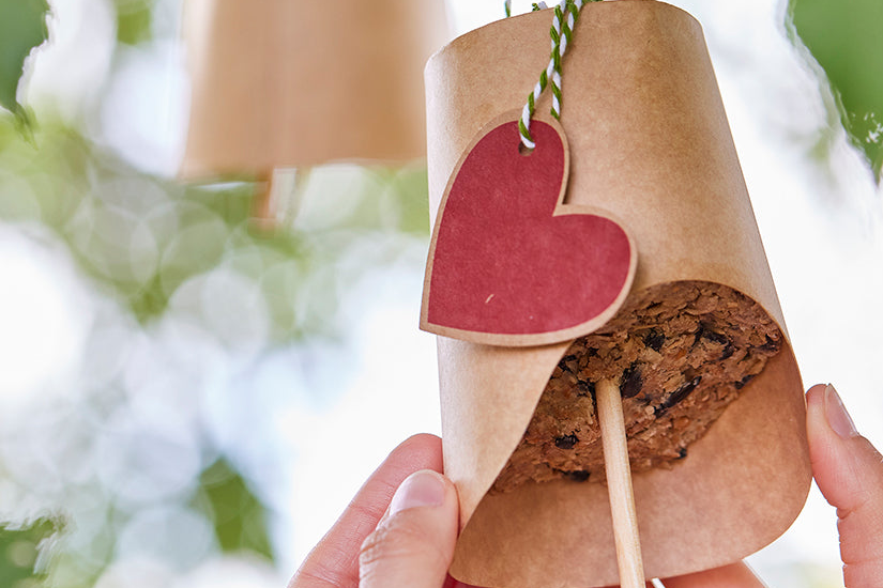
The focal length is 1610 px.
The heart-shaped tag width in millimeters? 47 millimetres
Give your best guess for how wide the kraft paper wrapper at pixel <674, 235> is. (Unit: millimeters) 74 millimetres
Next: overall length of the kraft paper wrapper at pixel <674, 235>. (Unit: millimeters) 126 millimetres
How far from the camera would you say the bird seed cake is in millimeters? 378 millimetres
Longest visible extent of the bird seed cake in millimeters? 76 millimetres
